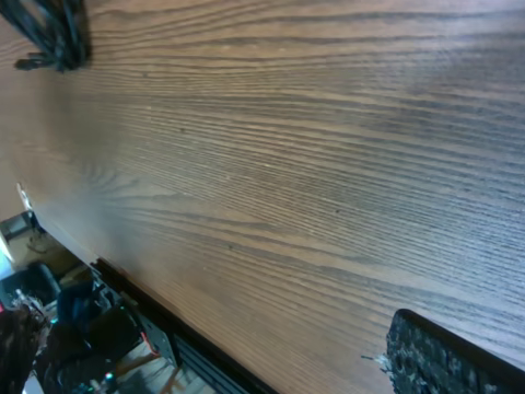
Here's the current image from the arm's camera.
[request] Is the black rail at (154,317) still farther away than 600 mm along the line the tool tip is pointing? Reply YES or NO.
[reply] NO
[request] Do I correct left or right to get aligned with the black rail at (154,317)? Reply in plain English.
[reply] Relative to the end effector, the black rail at (154,317) falls on the left.
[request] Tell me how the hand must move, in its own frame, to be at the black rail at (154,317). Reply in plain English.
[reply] The hand-frame displacement from the fingertips to the black rail at (154,317) is 87 mm left, 277 mm down and 294 mm forward.
